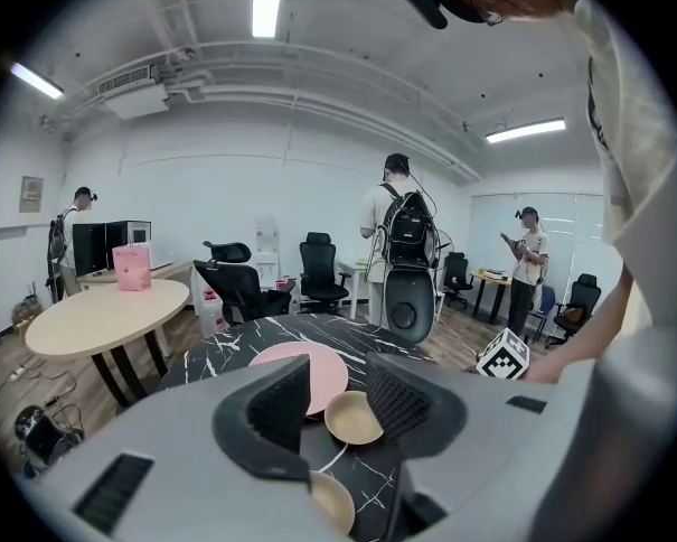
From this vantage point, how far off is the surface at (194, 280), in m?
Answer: 1.72 meters
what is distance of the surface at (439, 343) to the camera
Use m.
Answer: 1.71 meters
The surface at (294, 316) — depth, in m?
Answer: 0.73 meters
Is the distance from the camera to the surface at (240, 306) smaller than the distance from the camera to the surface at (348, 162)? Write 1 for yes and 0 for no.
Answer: 1
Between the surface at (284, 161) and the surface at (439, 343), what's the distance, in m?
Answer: 2.99 meters
